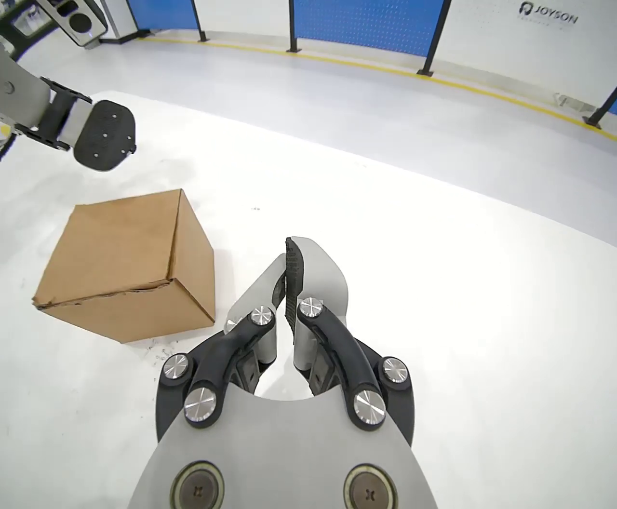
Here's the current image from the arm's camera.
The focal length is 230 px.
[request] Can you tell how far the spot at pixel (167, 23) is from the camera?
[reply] 113.1 in
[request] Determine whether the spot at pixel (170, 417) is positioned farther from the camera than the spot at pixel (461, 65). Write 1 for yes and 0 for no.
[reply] 0
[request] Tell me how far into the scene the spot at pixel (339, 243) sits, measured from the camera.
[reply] 9.3 in
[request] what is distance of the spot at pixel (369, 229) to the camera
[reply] 9.5 in
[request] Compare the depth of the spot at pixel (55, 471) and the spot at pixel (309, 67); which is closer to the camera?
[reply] the spot at pixel (55, 471)
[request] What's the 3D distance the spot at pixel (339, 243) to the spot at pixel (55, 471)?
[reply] 11.2 in
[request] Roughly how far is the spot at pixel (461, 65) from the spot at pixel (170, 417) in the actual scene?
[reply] 119.6 in
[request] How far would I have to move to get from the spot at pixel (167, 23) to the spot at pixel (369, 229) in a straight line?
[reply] 172.7 in
